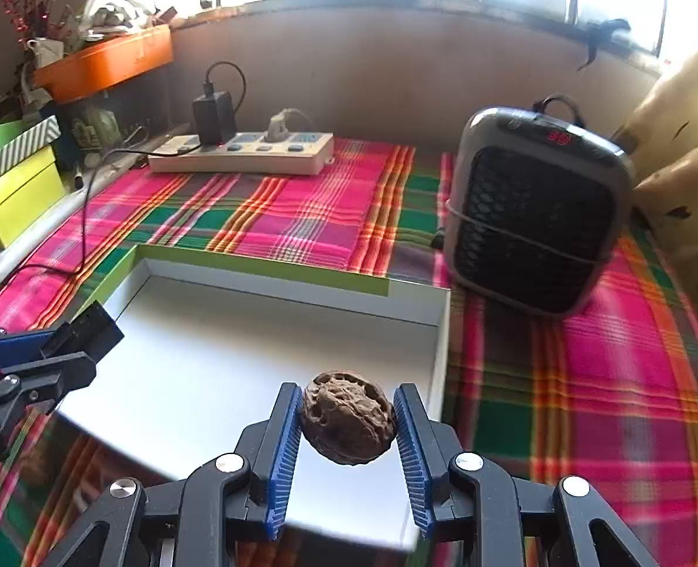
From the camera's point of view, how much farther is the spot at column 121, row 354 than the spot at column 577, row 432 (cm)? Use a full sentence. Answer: The spot at column 121, row 354 is more remote from the camera than the spot at column 577, row 432 by 4.3 centimetres.
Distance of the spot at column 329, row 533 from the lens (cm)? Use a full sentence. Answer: From the viewpoint of this photo, the spot at column 329, row 533 is 14.3 centimetres away.
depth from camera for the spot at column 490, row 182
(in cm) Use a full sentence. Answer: The photo places the spot at column 490, row 182 at a depth of 20.0 centimetres.
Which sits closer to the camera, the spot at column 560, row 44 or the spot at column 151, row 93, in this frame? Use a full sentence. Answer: Checking the spot at column 560, row 44 against the spot at column 151, row 93, the one with less depth is the spot at column 560, row 44.
